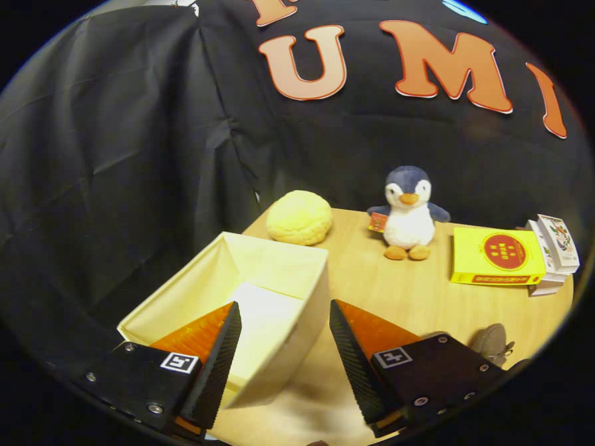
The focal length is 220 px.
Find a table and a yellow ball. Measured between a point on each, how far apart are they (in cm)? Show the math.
Table: pixel (383, 293), depth ≈ 37.4 cm
Yellow ball: pixel (300, 217), depth ≈ 49.4 cm
Gap across the image ≈ 23.4 cm
Depth gap = 49.4 − 37.4 = 12.0 cm
Distance = √(gap across the image² + depth gap²) = √(23.4² + 12.0²) = 26.3 cm
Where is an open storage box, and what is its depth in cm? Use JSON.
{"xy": [283, 270], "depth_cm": 35.2}
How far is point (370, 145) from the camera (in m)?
0.616
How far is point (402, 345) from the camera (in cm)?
7.3
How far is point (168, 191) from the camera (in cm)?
70.2
